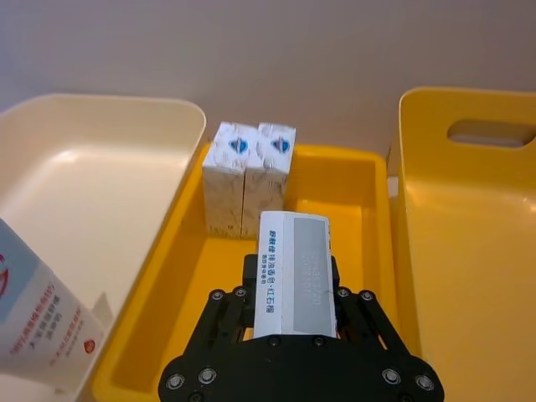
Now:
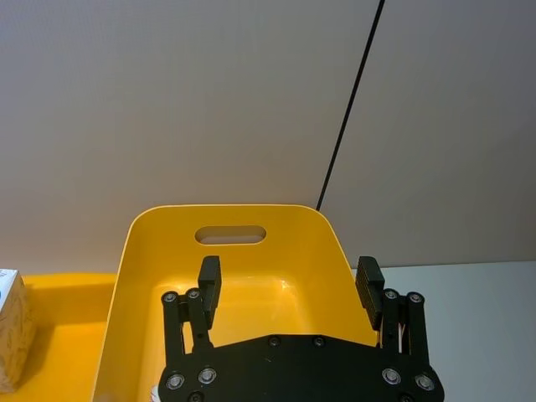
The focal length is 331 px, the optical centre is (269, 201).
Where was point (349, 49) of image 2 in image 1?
out of view
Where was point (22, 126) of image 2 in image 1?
out of view
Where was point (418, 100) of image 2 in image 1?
out of view
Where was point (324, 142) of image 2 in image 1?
out of view
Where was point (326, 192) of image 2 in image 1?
out of view
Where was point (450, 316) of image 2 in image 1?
out of view
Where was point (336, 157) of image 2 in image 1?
out of view
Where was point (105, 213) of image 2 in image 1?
[363, 94]
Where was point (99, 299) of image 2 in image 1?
[349, 178]
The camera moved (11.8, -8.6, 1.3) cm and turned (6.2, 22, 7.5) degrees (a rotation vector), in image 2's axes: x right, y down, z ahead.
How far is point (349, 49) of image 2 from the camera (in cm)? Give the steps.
Match in image 1: out of view, so can't triangulate
Depth by eye ≈ 25.9 cm
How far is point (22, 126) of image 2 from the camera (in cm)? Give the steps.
Match in image 1: out of view, so can't triangulate
Depth by eye ≈ 26.1 cm
